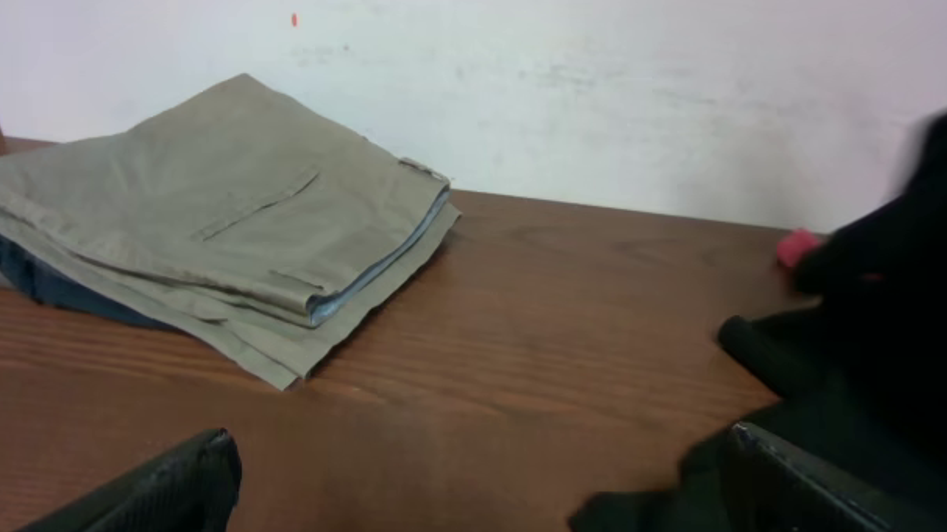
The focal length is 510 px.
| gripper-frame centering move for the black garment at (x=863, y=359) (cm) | right: 28, down: 14 |
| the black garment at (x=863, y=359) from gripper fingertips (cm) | 39 |
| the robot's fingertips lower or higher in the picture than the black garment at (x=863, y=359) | lower |
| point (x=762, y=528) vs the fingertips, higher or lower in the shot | lower |
